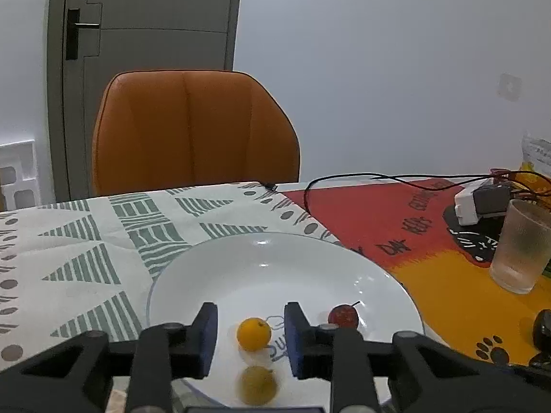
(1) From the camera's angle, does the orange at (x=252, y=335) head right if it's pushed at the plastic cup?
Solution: yes
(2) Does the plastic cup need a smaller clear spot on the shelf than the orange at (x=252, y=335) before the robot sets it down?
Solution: no
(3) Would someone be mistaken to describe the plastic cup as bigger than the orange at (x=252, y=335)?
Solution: no
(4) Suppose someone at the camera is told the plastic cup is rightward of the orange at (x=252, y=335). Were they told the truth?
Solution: yes
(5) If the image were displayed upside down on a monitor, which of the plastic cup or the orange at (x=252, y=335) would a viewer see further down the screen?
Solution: the plastic cup
